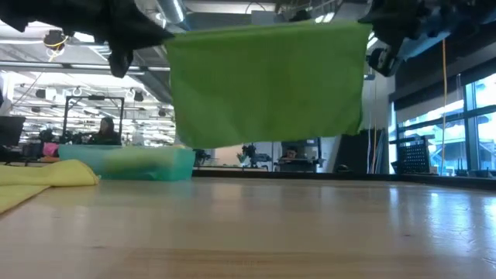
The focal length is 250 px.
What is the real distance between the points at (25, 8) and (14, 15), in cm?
2.2
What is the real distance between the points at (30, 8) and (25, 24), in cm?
4.3
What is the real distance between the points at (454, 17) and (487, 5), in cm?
5.4
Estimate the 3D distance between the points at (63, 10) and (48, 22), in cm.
3.9
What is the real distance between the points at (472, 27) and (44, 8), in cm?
64.4
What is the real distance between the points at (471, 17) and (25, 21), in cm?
68.8
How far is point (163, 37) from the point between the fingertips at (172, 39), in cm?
1.5
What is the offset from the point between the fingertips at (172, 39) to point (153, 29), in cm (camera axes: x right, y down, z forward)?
-2.3, -0.8, -1.7
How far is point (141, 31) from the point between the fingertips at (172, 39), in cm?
4.5
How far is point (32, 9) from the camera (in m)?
0.332
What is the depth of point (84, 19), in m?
0.337
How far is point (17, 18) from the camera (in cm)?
34.3
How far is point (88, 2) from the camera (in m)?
0.333
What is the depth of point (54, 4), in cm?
32.1
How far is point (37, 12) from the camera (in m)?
0.334
